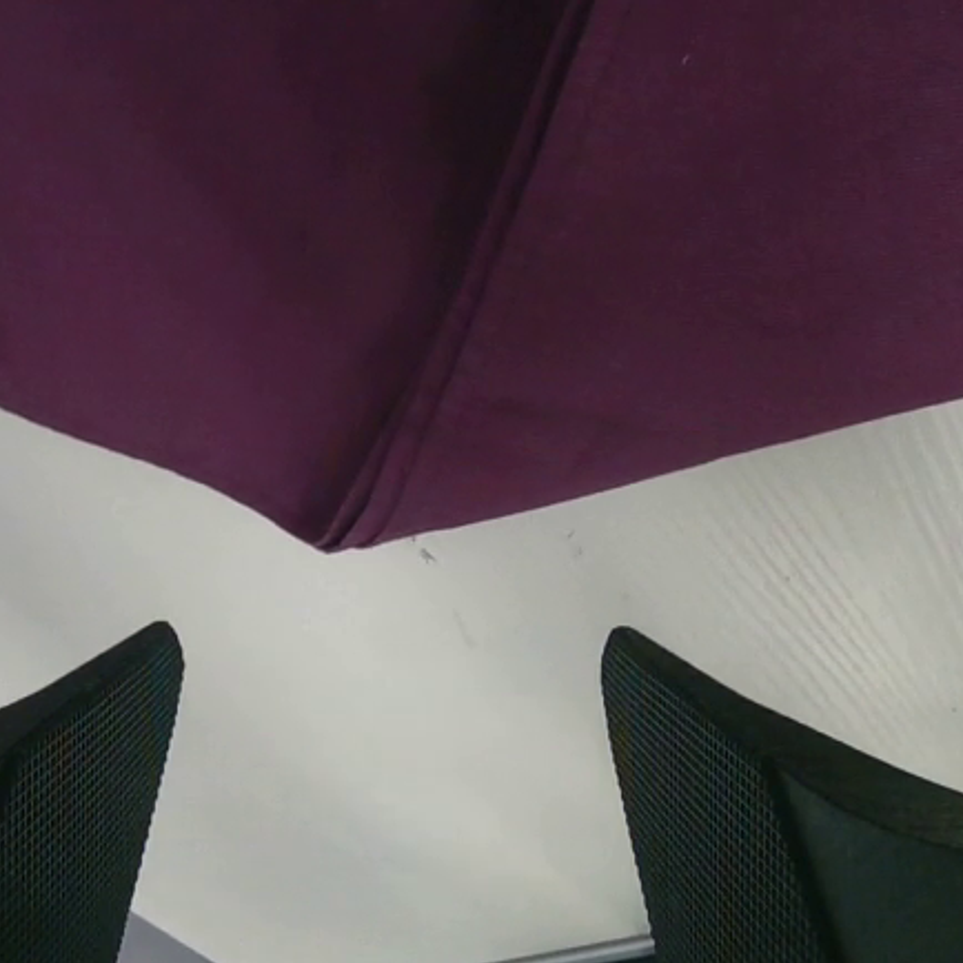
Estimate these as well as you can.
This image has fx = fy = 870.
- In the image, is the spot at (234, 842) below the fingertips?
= yes
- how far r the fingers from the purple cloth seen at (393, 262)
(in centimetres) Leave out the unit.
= 9.8
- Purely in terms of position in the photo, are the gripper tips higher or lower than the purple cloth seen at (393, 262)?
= lower
